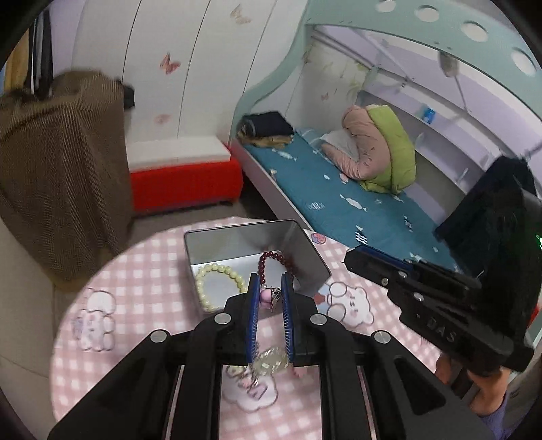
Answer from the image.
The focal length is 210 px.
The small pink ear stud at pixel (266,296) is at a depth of 12.9 centimeters.
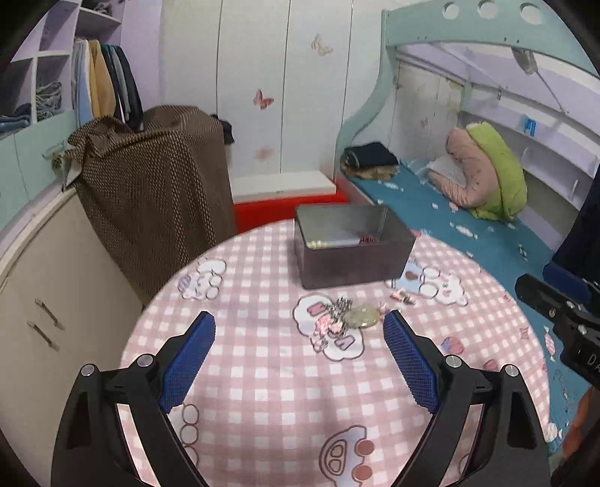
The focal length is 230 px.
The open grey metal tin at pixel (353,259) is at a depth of 27.0 centimeters.
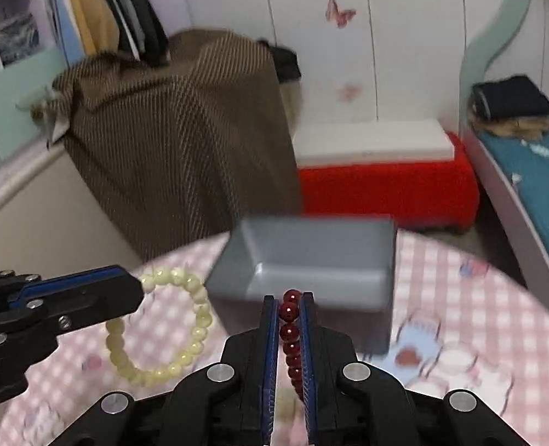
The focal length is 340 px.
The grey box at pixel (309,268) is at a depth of 34.0 centimeters.
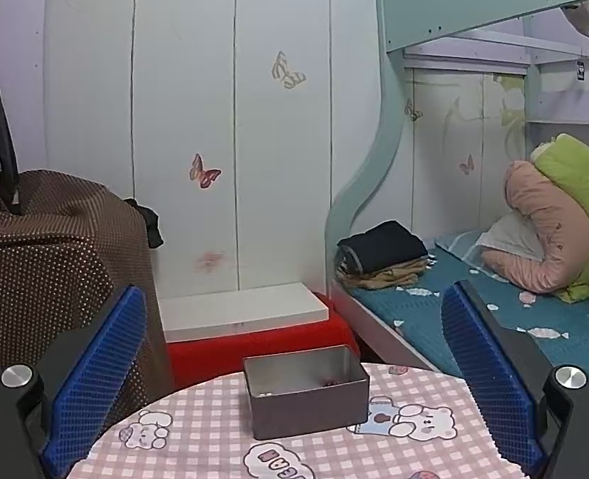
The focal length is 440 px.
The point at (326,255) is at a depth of 191.9 centimeters.
